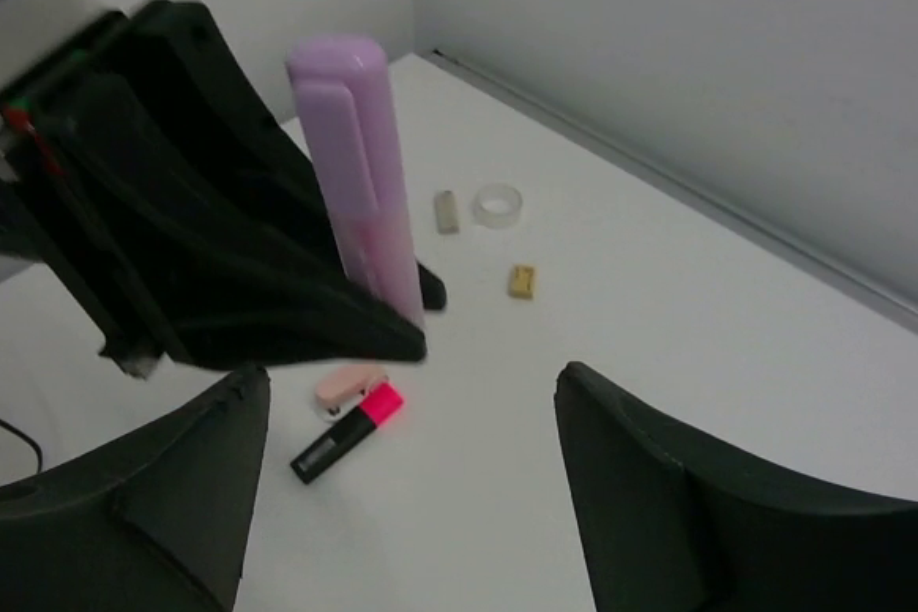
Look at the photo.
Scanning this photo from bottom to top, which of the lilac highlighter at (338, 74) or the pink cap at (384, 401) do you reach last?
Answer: the lilac highlighter
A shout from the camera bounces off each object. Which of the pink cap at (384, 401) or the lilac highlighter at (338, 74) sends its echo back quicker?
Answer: the lilac highlighter
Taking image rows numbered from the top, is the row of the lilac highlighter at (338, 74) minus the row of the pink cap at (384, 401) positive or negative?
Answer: negative
